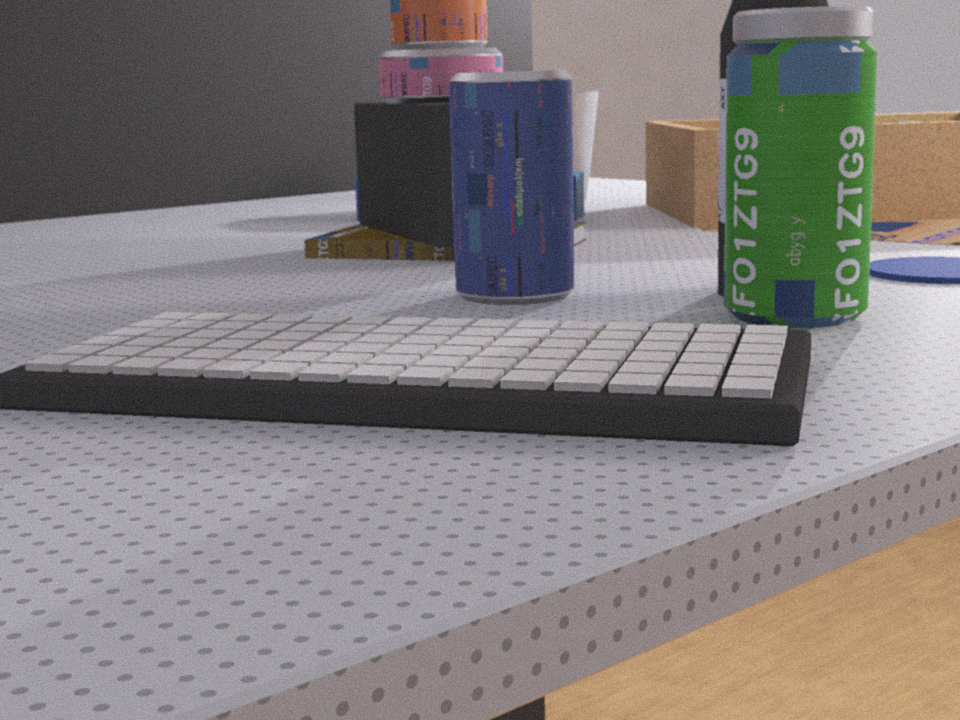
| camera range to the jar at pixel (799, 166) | 59.3 cm |
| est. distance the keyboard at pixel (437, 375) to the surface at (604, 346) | 7.6 cm |
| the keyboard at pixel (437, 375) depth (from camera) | 46.3 cm |
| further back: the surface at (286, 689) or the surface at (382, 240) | the surface at (382, 240) |
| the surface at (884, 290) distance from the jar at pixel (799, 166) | 14.8 cm |
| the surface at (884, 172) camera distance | 100.7 cm |
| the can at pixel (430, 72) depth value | 86.2 cm |
